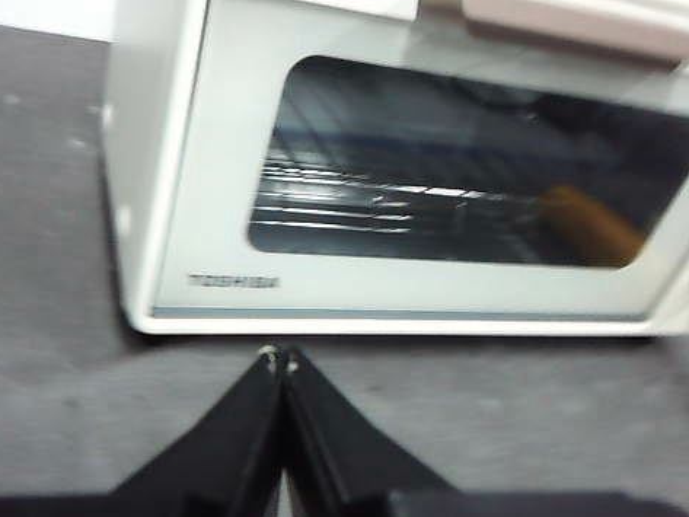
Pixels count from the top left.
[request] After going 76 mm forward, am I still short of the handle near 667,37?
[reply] yep
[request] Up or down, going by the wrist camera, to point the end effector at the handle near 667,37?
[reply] up
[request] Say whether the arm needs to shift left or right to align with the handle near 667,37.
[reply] right
